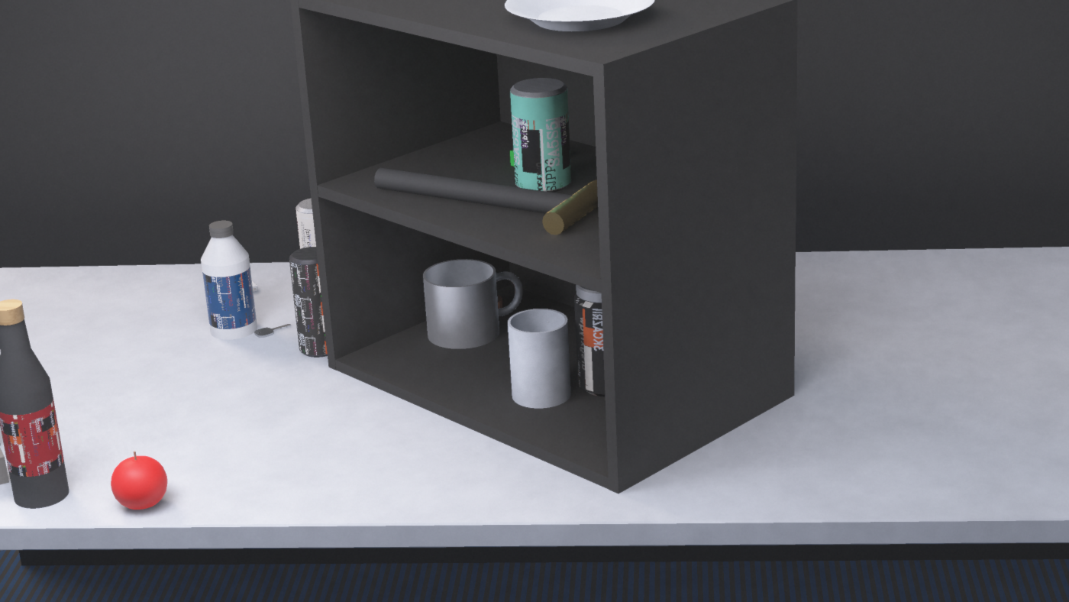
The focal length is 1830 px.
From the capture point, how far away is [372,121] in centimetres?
223.1

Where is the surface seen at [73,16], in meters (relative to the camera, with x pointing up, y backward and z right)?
(0.423, -2.719, -0.685)

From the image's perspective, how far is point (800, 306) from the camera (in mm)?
2402

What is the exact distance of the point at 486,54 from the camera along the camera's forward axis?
234.0 centimetres

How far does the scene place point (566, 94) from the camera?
210.4 cm

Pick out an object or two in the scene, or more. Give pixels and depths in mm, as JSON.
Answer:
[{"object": "bottle", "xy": [227, 285], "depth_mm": 2365}]

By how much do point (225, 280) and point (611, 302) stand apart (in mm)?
677

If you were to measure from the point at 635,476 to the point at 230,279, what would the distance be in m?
0.66

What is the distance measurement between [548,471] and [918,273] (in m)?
0.72

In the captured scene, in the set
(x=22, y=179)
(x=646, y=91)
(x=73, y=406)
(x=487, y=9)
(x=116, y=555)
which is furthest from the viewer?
(x=116, y=555)

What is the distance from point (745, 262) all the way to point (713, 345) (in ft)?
0.33

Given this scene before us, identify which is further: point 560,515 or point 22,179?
point 22,179

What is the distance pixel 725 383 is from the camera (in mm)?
2062

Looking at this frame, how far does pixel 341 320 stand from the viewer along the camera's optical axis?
227.8cm

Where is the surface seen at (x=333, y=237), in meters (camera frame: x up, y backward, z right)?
(0.077, -2.234, -0.246)

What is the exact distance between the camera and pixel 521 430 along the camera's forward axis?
82.21 inches

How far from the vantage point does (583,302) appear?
2117 millimetres

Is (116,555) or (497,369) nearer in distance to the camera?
(497,369)
